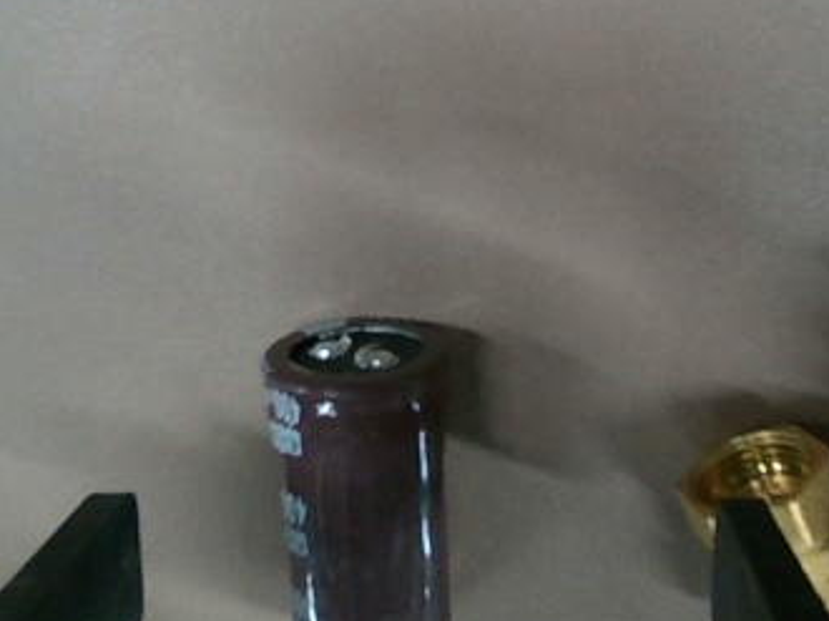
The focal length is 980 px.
Input: How far left or right of the fingertips is the dark electrolytic capacitor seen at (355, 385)? I need it in cm. Answer in JSON. Positive means right.
Output: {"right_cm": -1.0}
Input: From the gripper's perspective, how far above or below its aim is the dark electrolytic capacitor? I need it in cm. Answer in JSON. Positive means down.
Output: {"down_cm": -3.3}
